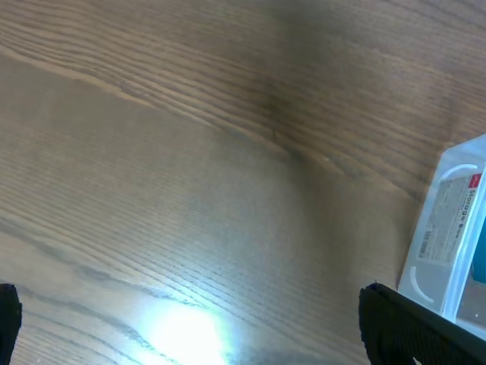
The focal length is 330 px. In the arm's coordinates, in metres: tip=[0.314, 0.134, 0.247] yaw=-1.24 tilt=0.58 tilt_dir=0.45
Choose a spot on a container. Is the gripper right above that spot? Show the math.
Container: pixel (477, 176)
Spot straight below the gripper: (215, 244)
Offset right in the image: about 0.228 m
Offset up in the image: about 0.063 m
Image right, in the arm's axes = (cos(yaw), sin(yaw)) = (cos(-1.24), sin(-1.24)) = (0.325, -0.946)
Image up, in the arm's axes = (-sin(yaw), cos(yaw)) = (0.946, 0.325)
Move = offset right * image right + offset up * image up = 0.228 * (0.325, -0.946) + 0.063 * (0.946, 0.325) = (0.134, -0.195) m
New position = tip + move = (0.314, 0.134) + (0.134, -0.195) = (0.448, -0.061) m
Length of the move = sqrt(0.134^2 + (-0.195)^2) = 0.237 m
Lined up (within 0.02 m)? 0.237 >= 0.02, so no
